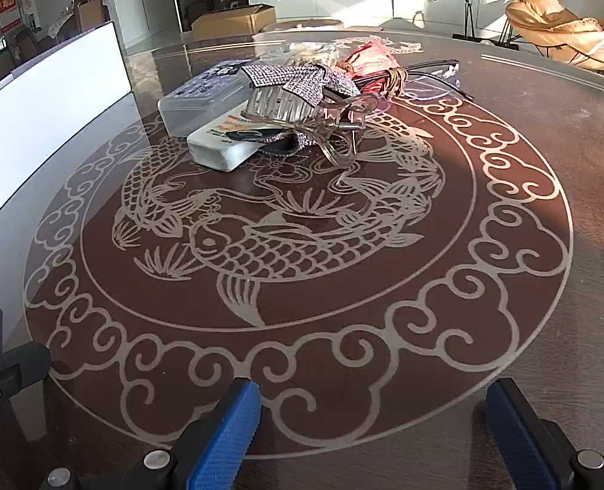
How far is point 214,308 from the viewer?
0.154 m

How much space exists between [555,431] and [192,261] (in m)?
0.164

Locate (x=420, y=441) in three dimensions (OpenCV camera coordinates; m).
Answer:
(0.036, 0.063, 0.103)

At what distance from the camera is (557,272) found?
5.47 inches

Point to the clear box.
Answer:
(198, 106)

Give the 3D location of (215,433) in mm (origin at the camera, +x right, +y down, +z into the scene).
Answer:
(-24, 47, 84)

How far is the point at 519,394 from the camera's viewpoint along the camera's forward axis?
0.087m

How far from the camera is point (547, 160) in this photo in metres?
0.200

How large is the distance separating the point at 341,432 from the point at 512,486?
0.060 m

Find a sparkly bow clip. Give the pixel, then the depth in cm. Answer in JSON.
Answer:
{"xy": [297, 79], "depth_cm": 18.7}

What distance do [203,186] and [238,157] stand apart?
2.8 cm

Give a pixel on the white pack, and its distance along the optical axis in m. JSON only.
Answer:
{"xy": [228, 145], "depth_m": 0.216}

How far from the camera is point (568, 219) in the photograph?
16.1 centimetres

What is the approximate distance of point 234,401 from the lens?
0.100m

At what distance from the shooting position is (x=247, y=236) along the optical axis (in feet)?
0.597

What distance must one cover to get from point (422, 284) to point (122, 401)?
0.134 meters

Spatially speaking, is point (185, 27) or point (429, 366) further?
point (185, 27)

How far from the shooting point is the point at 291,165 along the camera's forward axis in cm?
22.1

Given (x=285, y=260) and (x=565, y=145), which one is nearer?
(x=285, y=260)

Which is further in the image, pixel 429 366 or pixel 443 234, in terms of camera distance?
pixel 443 234
